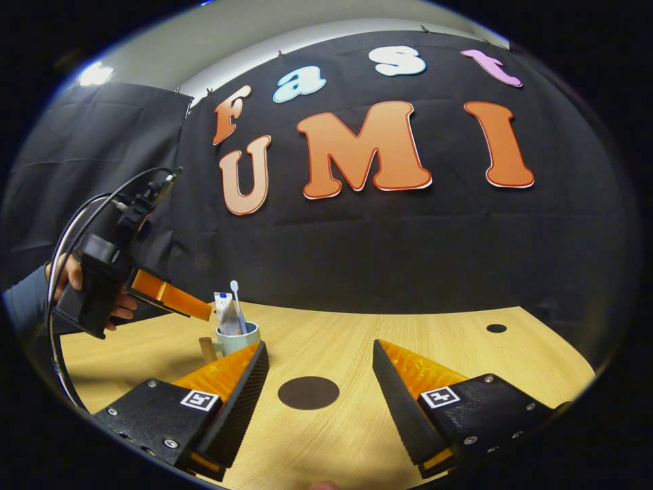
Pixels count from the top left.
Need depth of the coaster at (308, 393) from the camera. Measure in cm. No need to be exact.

Approximately 27 cm

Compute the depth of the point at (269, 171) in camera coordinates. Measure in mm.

Approximately 684 mm

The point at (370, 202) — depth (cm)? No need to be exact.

Approximately 58 cm

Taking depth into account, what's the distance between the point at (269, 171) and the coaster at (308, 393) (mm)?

Approximately 707 mm

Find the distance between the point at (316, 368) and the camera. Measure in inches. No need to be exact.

Approximately 14 in

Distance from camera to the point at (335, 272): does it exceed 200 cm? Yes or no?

No

